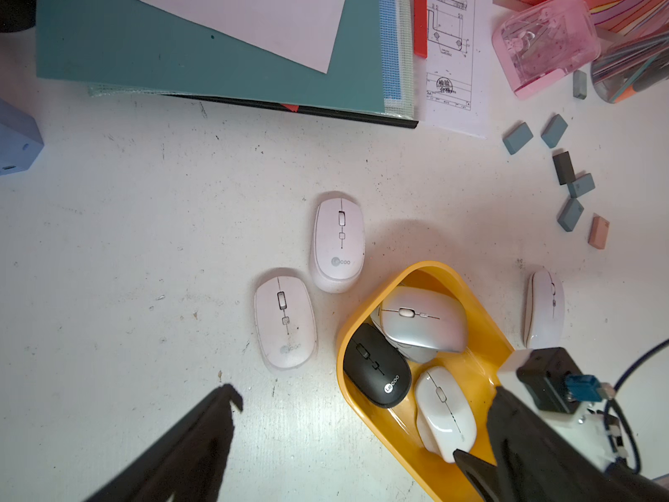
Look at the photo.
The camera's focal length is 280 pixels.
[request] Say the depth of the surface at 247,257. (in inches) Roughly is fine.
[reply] I'd say 12in.
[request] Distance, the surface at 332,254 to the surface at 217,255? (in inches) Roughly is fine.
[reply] Straight line: 5in.
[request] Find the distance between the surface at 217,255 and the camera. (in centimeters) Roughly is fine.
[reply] Roughly 31cm from the viewpoint.
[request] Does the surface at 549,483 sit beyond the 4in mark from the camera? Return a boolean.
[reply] false
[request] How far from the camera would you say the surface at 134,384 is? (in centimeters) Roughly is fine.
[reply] It's roughly 29cm from the lens.
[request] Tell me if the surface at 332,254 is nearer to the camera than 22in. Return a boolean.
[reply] true
